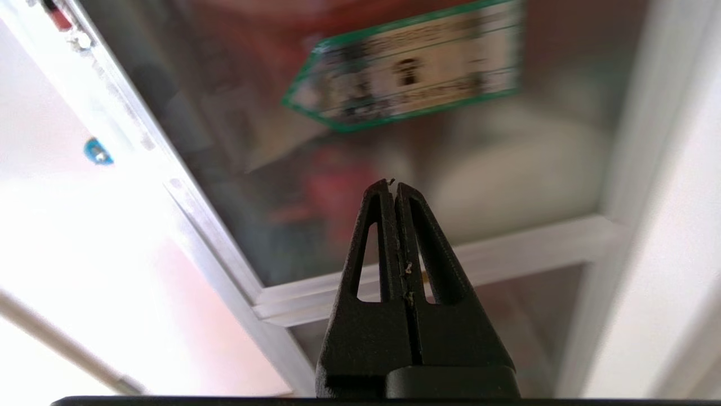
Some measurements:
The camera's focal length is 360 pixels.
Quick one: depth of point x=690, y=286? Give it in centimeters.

50.3 centimeters

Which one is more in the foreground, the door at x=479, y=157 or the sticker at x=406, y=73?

the sticker

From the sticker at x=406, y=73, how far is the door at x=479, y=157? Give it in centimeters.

15.7 centimeters

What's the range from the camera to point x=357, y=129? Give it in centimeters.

44.4 centimeters

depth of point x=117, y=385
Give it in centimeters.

108.6 centimeters

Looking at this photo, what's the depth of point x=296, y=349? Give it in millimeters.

696 millimeters

